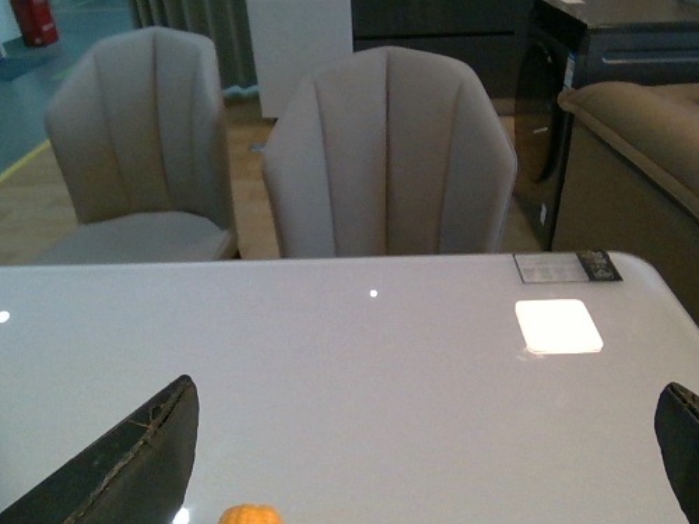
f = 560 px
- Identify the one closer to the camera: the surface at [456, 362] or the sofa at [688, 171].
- The surface at [456, 362]
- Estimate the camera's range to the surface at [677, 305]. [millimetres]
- 698 mm
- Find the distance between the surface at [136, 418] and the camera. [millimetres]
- 87 mm
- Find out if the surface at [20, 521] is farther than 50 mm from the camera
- Yes
